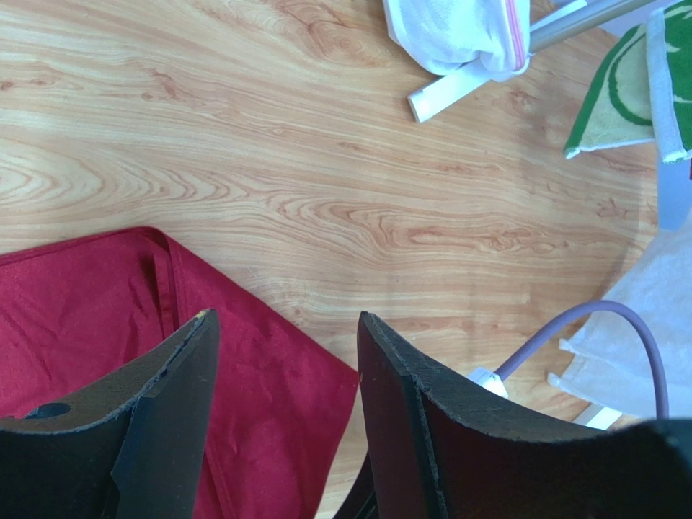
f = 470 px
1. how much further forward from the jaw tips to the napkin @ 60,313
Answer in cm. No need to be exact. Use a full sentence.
The gripper's remaining advance to be level with the napkin @ 60,313 is 10 cm.
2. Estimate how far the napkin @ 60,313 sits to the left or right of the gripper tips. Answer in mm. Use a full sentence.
To be in line with the napkin @ 60,313, the fingertips should slide 163 mm left.
